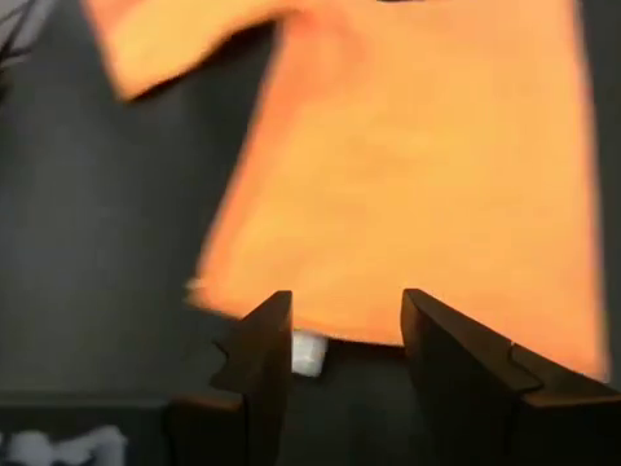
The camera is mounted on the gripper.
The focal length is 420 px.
Point to a white tag. Answer "not visible" if you can't see it.
<307, 352>
